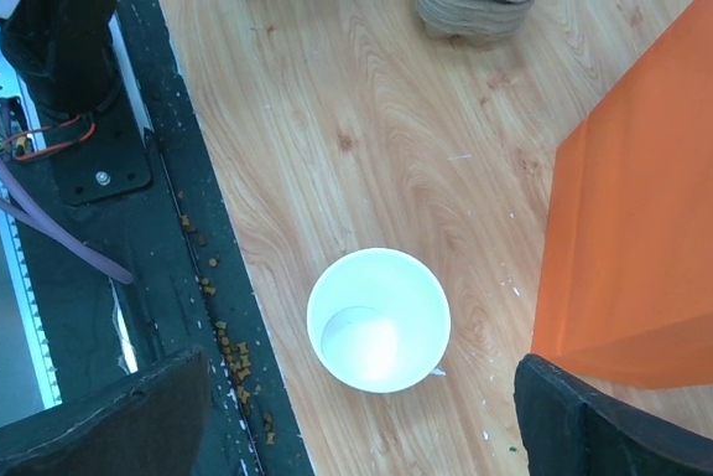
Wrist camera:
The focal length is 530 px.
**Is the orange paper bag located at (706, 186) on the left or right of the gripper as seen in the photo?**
right

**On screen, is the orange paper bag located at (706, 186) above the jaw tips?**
yes

